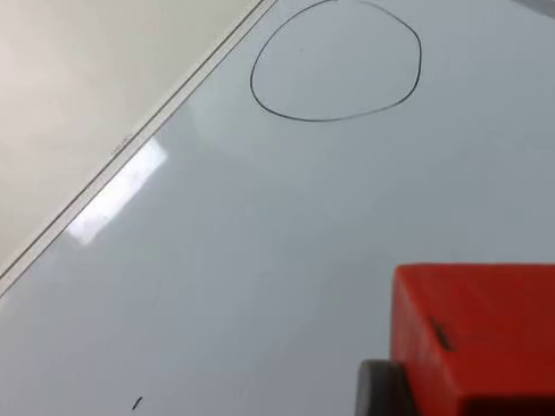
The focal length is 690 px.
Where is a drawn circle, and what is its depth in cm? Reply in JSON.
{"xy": [337, 59], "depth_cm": 54.4}
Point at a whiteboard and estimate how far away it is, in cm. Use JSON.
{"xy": [264, 252], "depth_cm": 47.4}
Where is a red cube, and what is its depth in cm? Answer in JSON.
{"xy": [532, 372], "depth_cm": 8.2}
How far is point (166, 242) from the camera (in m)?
0.48
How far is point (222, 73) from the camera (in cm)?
54.8
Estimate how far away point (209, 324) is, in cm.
45.4
